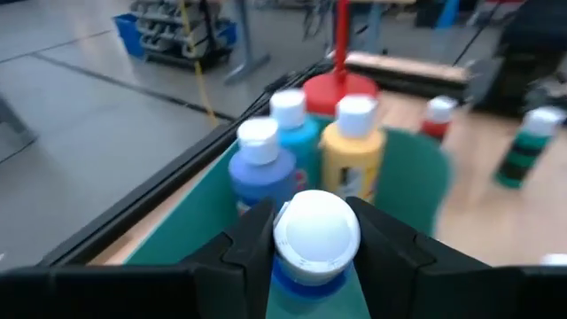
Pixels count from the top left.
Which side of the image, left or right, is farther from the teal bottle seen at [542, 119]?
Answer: left
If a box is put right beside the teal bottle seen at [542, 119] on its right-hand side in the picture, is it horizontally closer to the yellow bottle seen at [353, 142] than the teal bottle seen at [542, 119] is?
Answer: no
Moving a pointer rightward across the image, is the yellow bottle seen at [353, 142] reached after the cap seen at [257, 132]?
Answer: yes
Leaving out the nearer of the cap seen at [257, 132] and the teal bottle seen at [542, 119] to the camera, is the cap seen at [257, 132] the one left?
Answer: no
